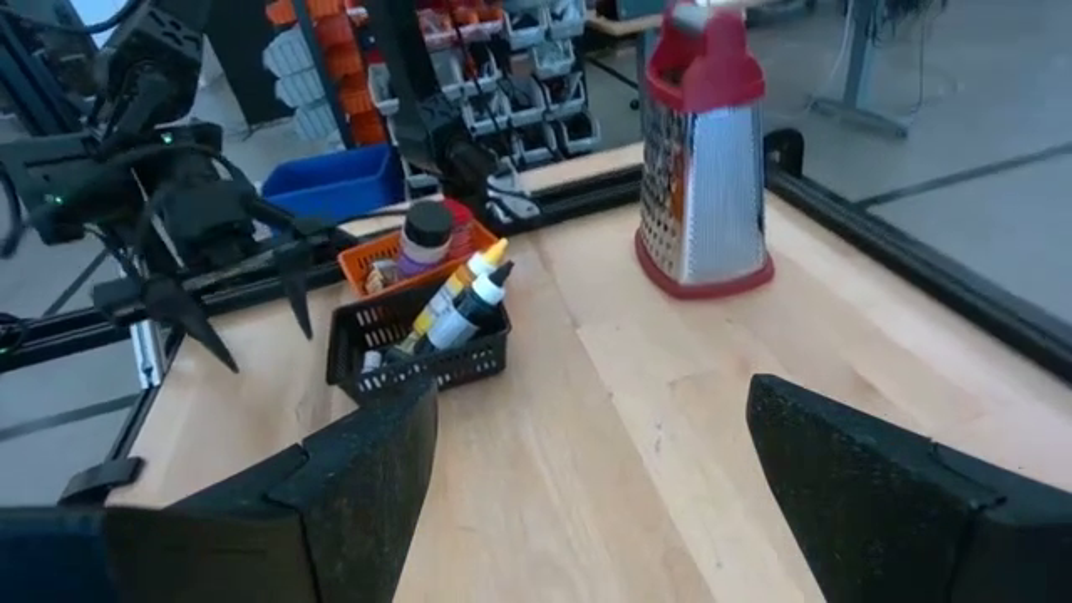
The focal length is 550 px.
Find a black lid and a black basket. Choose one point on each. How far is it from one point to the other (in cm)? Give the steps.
Black lid: at (429, 220), depth ≈ 52.4 cm
Black basket: at (371, 324), depth ≈ 53.2 cm
Difference across the image ≈ 11.6 cm
Depth difference = 53.2 − 52.4 = 0.8 cm
Straight-line distance = √(difference across the image² + depth difference²) = √(11.6² + 0.8²) = 11.6 cm
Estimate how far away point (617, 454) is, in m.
0.401
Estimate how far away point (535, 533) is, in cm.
36.1
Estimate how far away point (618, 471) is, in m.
0.390
